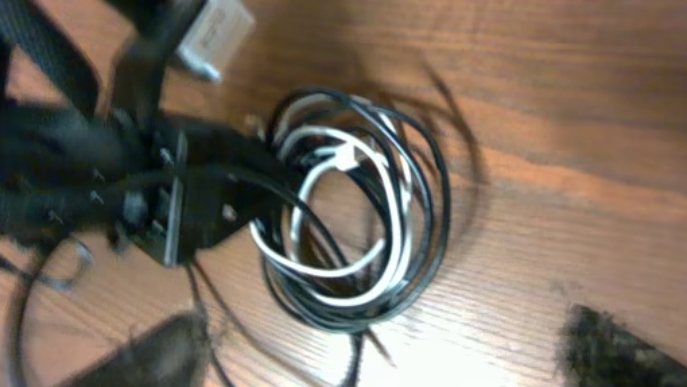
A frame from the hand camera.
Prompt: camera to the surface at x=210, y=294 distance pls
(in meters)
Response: 0.320 m

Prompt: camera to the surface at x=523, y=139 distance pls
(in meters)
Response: 0.235 m

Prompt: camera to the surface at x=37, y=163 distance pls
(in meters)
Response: 0.171 m

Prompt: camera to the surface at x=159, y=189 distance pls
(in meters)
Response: 0.199 m

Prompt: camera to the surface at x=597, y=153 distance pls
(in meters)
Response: 0.219 m

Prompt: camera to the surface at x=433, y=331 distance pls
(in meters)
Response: 0.249 m

